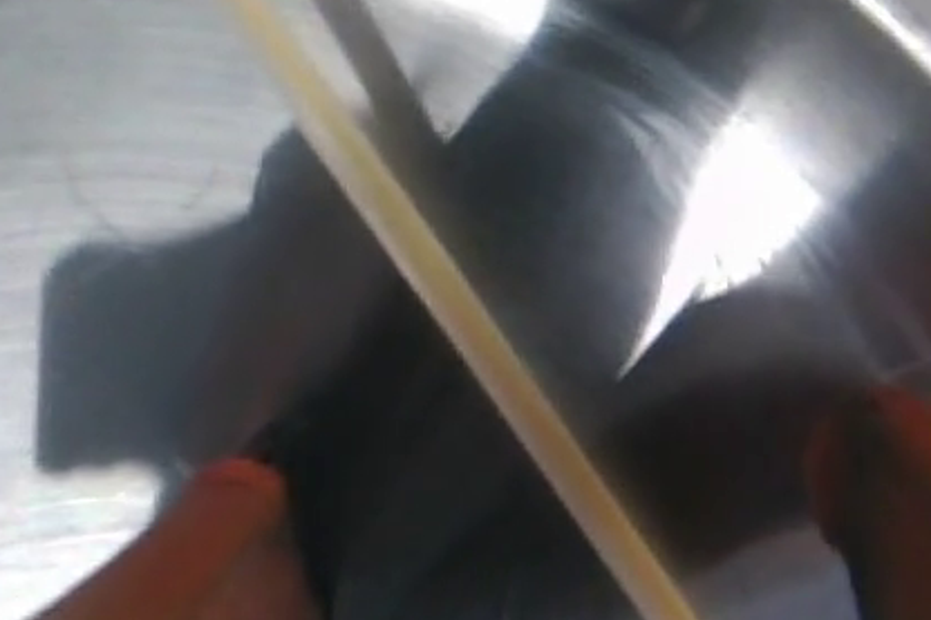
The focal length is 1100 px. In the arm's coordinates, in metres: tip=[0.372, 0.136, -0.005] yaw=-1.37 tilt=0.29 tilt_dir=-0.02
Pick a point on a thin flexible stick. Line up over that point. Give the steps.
Thin flexible stick: pixel (625, 547)
Spot straight below the gripper: (588, 474)
Gap right in the image: about 0.005 m
Gap up in the image: about -0.009 m
Image right, in the arm's axes = (cos(yaw), sin(yaw)) = (cos(-1.37), sin(-1.37)) = (0.199, -0.980)
Image up, in the arm's axes = (-sin(yaw), cos(yaw)) = (0.980, 0.199)
Move = gap right * image right + gap up * image up = 0.005 * (0.199, -0.980) + (-0.009) * (0.980, 0.199) = (-0.008, -0.007) m
New position = tip + move = (0.372, 0.136) + (-0.008, -0.007) = (0.364, 0.129) m
Distance to move = sqrt((-0.008)^2 + (-0.007)^2) = 0.011 m
Lined up already (within 0.02 m)? 0.011 < 0.02, so yes
